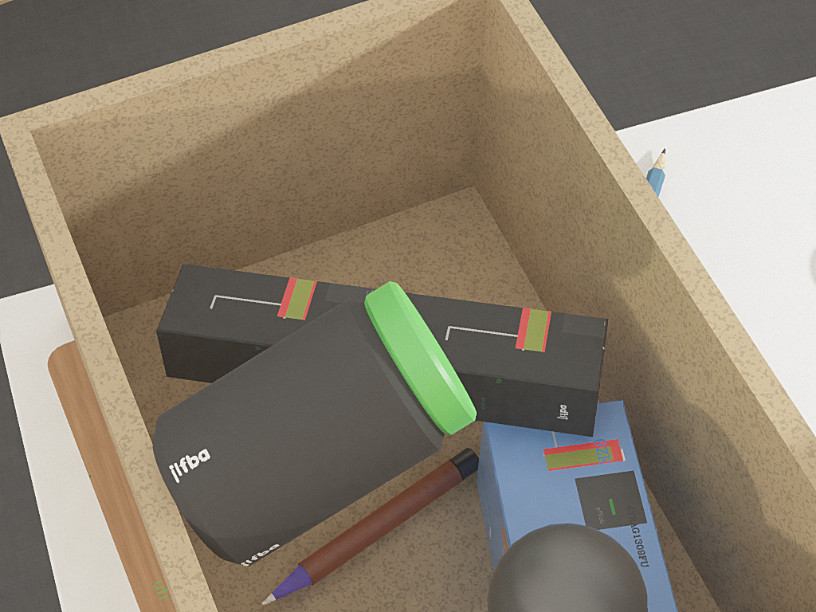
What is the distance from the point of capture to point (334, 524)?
2.494ft

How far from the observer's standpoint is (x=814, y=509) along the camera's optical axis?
1.956 ft

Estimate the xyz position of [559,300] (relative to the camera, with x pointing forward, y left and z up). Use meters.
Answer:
(0.803, -0.082, 0.003)

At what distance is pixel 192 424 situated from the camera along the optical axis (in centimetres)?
58.5

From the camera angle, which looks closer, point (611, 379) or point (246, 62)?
point (246, 62)

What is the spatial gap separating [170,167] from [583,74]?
1.220 m

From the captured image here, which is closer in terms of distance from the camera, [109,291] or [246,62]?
[246,62]

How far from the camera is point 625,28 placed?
6.358ft

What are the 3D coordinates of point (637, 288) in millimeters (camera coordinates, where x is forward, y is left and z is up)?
(691, -107, 8)

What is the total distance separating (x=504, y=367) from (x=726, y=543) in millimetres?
135

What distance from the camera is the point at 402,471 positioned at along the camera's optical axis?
59.8 cm

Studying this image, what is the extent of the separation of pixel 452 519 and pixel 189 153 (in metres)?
0.229

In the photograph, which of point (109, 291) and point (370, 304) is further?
point (109, 291)

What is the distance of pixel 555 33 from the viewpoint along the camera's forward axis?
193.3cm

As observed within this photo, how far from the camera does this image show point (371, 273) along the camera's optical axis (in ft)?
2.764

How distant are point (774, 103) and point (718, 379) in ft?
1.081

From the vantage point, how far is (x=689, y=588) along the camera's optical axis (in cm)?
74.3

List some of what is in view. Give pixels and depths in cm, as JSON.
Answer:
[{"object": "jar", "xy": [310, 425], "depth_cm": 57.2}]
